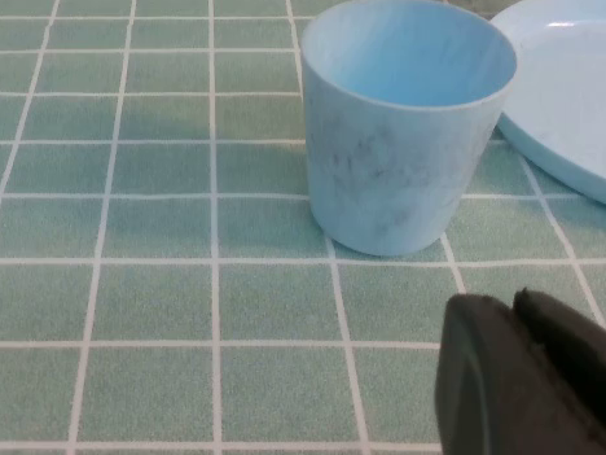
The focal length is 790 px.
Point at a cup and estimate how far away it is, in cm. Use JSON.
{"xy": [407, 75], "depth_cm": 33.8}
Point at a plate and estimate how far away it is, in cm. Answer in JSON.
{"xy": [560, 110], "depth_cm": 41.2}
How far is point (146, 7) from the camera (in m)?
0.512
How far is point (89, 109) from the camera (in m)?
0.425
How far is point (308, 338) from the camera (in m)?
0.303
